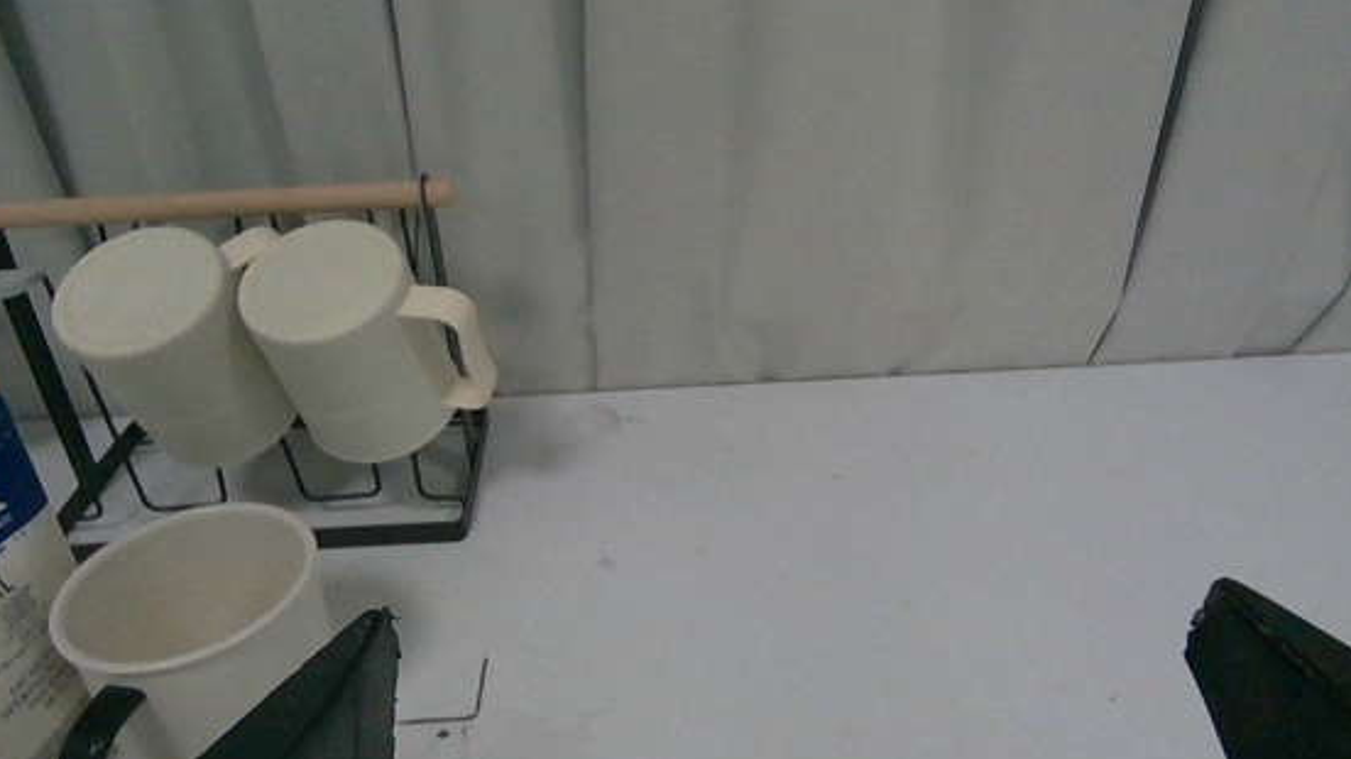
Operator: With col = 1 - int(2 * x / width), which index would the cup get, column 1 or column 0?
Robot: Column 1
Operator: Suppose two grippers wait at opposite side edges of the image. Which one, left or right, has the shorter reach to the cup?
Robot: Left
